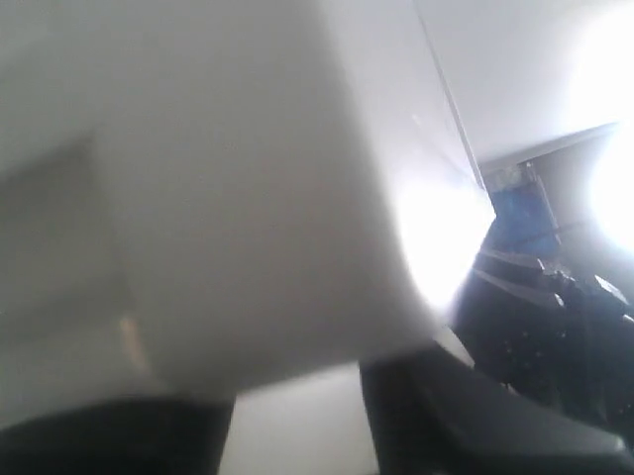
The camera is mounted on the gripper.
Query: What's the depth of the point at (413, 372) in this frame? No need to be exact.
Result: 8 cm
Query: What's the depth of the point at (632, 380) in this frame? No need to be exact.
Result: 25 cm
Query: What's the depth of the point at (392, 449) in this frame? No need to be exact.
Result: 9 cm
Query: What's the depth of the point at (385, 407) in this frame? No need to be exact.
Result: 10 cm
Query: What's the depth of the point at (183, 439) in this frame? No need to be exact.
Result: 6 cm
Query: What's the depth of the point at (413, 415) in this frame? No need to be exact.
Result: 8 cm
